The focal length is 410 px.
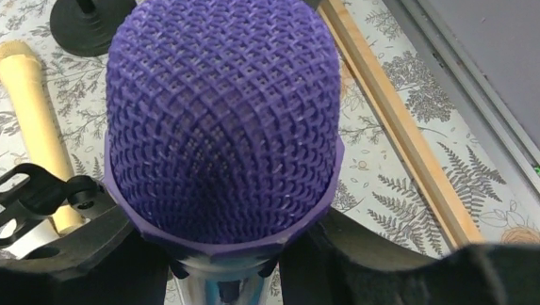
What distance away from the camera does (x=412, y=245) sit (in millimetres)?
404

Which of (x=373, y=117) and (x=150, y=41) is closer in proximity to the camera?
(x=150, y=41)

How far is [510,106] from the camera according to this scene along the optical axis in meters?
0.482

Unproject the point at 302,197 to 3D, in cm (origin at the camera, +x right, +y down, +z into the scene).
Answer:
(0.5, 0.7, 7.0)

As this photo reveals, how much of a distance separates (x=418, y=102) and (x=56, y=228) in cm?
39.6

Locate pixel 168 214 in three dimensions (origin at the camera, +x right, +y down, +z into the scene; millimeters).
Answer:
(-17, 10, 67)

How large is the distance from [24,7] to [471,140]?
1.847 ft

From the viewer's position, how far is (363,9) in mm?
491

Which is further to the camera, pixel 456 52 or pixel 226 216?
pixel 456 52

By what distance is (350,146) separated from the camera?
0.436 m

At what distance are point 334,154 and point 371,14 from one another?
45.9 cm

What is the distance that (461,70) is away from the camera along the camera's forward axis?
490 millimetres

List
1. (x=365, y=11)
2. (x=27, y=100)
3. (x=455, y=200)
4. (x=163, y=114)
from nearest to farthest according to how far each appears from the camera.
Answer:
1. (x=163, y=114)
2. (x=455, y=200)
3. (x=27, y=100)
4. (x=365, y=11)

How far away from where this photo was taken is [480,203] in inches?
16.44

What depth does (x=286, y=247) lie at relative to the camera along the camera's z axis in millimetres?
80

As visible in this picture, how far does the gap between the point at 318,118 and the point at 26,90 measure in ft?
1.481

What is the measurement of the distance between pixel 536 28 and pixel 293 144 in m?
0.429

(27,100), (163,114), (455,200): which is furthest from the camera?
(27,100)

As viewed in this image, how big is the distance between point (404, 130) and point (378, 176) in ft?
0.183

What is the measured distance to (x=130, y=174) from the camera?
0.067 metres

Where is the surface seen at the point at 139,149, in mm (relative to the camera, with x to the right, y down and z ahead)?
(-20, -1, 62)

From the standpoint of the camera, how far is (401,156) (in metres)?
0.428

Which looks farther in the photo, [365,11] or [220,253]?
[365,11]
